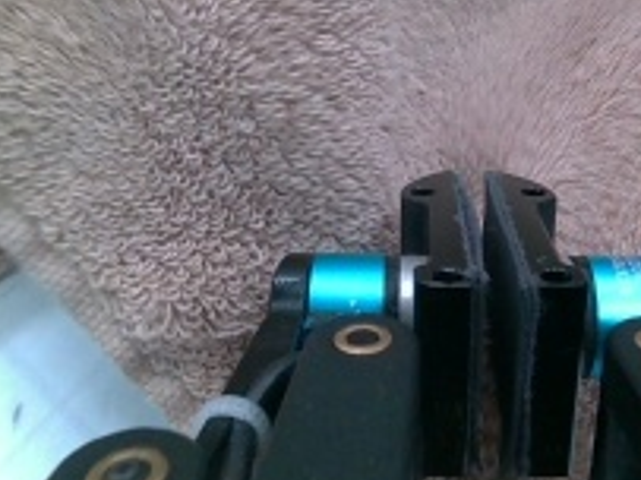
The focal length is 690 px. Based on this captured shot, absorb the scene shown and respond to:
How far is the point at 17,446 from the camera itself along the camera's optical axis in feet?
0.397

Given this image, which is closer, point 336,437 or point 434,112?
point 336,437

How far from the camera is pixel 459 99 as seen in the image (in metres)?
0.129

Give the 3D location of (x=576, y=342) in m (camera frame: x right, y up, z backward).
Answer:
(0.030, -0.012, -0.078)

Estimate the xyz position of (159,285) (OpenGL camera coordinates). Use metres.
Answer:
(-0.022, -0.006, -0.100)

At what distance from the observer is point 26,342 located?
0.420ft

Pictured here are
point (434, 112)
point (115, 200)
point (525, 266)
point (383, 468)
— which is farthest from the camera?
point (434, 112)

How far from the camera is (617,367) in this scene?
6.8 centimetres

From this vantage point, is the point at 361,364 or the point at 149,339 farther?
the point at 149,339

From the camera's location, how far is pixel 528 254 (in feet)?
0.271

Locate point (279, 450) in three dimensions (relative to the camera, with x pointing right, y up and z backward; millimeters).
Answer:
(-3, -18, -59)

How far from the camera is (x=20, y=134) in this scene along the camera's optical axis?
0.098 m

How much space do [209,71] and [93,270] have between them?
0.034 meters

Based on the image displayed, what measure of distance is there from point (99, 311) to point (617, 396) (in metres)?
0.068

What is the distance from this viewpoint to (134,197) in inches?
4.01

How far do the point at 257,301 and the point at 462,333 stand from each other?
34mm

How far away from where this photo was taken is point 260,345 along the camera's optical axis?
8.1 cm

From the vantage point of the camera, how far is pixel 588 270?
0.265ft

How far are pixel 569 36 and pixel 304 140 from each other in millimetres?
69

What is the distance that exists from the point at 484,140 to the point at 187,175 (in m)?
0.055

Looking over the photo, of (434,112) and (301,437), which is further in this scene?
(434,112)

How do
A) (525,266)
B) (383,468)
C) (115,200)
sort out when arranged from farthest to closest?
(115,200)
(525,266)
(383,468)

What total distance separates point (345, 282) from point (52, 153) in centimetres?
4.6
